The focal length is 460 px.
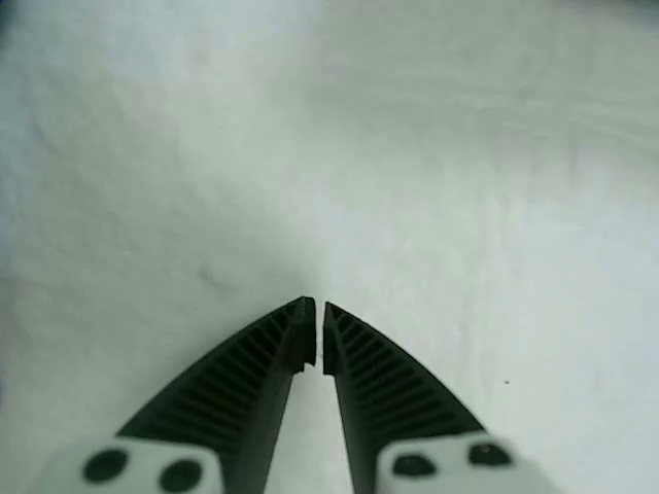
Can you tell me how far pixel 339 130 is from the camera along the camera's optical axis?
0.130 metres

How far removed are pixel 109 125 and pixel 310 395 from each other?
0.303 ft

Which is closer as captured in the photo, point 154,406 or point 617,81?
point 154,406

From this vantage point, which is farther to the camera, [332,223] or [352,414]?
[332,223]

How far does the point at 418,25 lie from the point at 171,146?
0.076m

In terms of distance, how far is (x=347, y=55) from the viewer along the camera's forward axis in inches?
5.08

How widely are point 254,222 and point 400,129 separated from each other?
4.9 centimetres

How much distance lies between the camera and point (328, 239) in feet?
0.430

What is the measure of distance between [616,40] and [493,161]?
0.166 feet

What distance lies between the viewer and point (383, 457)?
7.5 cm

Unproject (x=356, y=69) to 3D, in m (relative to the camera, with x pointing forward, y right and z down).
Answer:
(0.129, 0.005, -0.050)

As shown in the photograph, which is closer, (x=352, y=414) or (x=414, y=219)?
(x=352, y=414)

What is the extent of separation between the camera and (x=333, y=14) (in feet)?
0.421

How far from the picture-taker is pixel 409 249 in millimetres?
133

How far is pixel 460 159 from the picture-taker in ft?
0.437

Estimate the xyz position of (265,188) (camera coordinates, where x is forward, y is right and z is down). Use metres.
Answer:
(0.129, -0.021, -0.016)

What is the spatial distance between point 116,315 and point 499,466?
10.3cm

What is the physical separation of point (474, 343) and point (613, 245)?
51 millimetres

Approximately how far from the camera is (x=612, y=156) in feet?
0.449

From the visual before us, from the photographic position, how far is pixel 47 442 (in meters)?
0.128

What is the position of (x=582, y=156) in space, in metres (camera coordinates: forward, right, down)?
(0.136, 0.071, -0.026)
